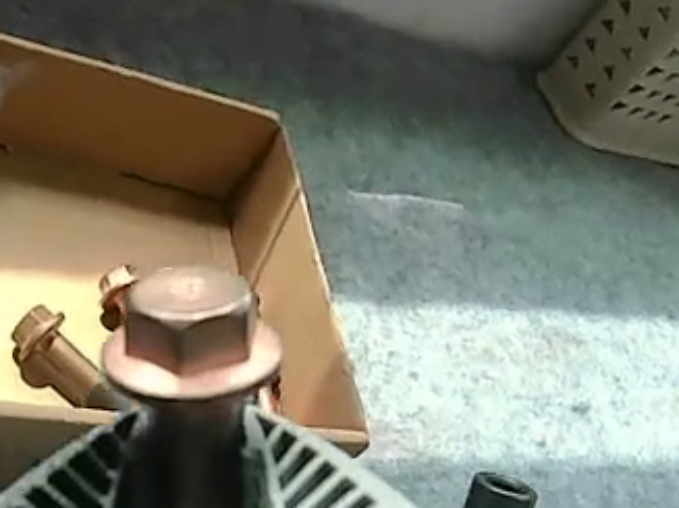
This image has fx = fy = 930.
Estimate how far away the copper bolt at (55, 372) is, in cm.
31.6
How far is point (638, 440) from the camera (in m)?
0.483
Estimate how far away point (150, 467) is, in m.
0.116
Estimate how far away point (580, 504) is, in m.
0.429
